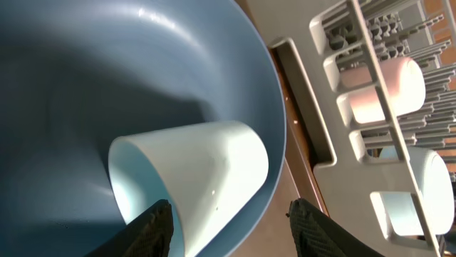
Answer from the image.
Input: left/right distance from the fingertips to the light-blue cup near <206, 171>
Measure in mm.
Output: About 11 millimetres to the left, I think.
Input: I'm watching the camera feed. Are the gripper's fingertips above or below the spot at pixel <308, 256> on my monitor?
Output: In the image, the gripper's fingertips are above the spot at pixel <308, 256>.
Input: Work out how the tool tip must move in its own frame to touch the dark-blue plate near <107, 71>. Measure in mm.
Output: It's 87 millimetres to the left, 37 millimetres up and 94 millimetres forward in the gripper's frame.
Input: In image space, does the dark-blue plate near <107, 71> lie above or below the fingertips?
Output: The dark-blue plate near <107, 71> appears above the fingertips in the shot.
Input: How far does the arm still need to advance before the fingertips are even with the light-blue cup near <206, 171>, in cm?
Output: Roughly 2.4 centimetres ahead of the tips.
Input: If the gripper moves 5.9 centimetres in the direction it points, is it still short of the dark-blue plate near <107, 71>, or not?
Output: Yes.
